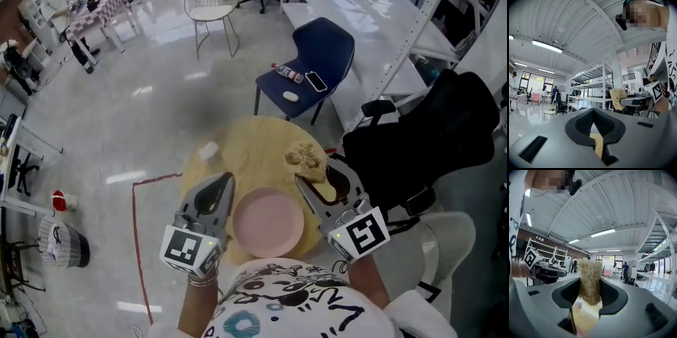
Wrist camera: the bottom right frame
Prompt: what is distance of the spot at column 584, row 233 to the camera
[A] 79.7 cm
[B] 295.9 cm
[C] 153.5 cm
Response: B

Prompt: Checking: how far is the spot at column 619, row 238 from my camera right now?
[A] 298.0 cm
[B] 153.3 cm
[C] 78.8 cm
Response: A

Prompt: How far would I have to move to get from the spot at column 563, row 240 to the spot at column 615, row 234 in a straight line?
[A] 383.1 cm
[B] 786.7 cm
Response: A

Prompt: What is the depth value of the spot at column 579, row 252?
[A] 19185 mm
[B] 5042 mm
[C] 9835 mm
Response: B

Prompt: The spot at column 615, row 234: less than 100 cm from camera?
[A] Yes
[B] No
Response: B

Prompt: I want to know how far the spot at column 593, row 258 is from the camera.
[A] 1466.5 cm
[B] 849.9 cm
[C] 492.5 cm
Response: C

